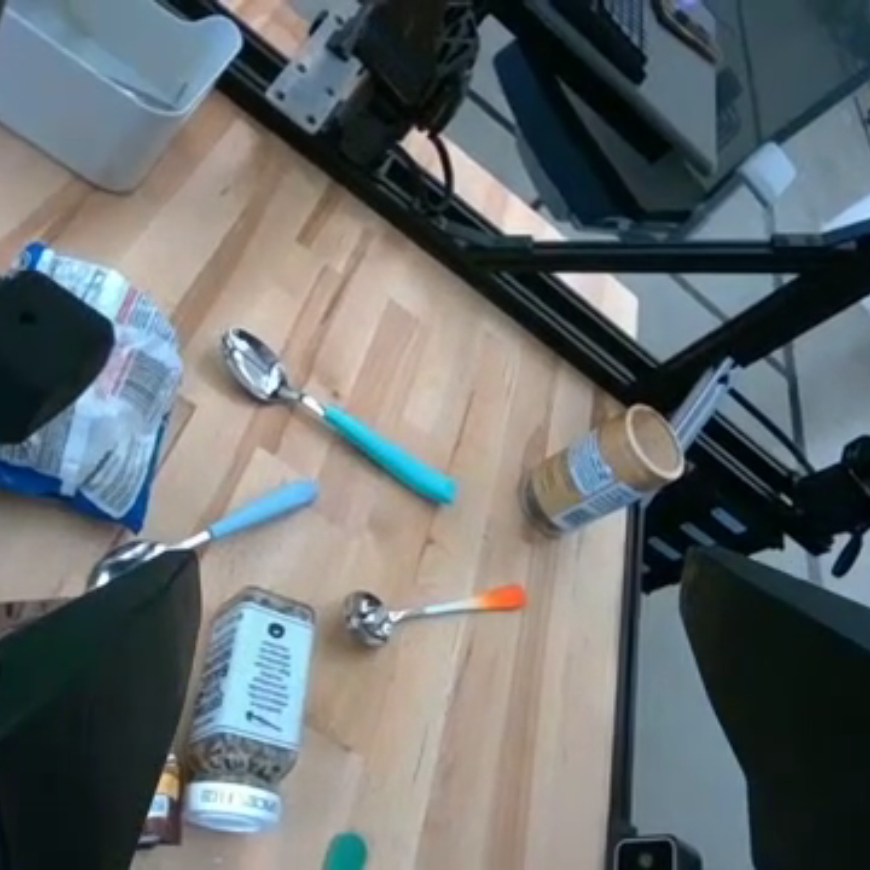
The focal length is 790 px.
Q: how wide the spice jar located at (622, 462) is? (Unit: centimeters)
A: 5.7 centimeters.
Q: Camera distance of the spice jar located at (622, 462)? (Unit: centimeters)
A: 54.1 centimeters.
Q: What's the physical length of the spice jar located at (622, 462)? (Unit: centimeters)
A: 12.3 centimeters.
